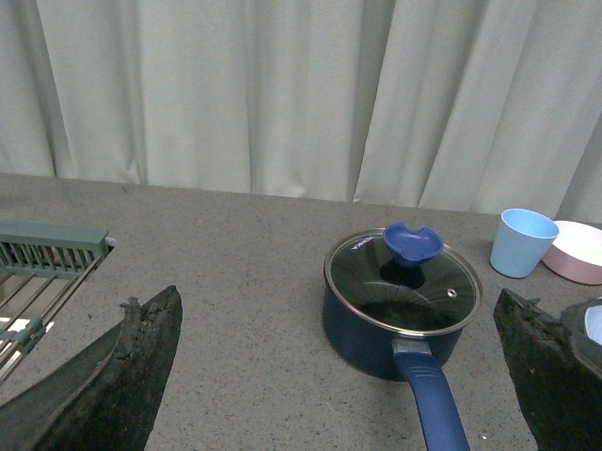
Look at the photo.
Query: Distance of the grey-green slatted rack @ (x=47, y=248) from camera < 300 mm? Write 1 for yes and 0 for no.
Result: 0
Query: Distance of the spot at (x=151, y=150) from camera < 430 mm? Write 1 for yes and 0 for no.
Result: 0
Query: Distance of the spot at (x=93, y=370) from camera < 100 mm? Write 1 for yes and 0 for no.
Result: 1
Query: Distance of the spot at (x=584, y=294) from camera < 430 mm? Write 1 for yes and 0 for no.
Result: 0
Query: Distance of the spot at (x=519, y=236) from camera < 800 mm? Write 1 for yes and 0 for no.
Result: 1
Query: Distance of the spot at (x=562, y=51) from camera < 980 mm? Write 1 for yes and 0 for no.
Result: 1
